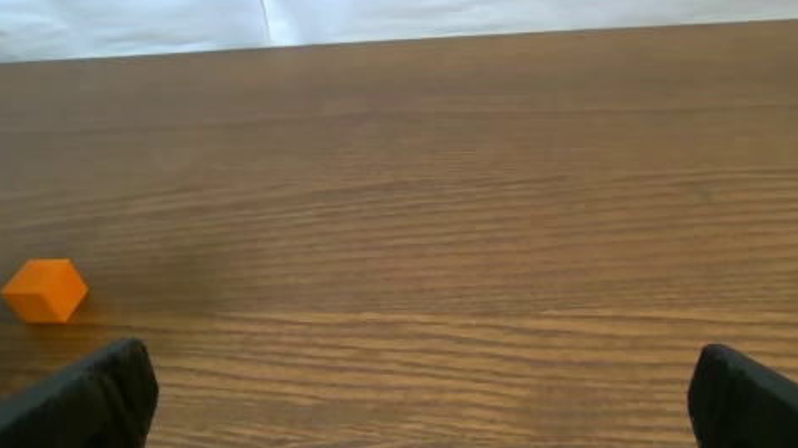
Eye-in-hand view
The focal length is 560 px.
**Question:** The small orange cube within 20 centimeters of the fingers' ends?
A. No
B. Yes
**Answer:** A

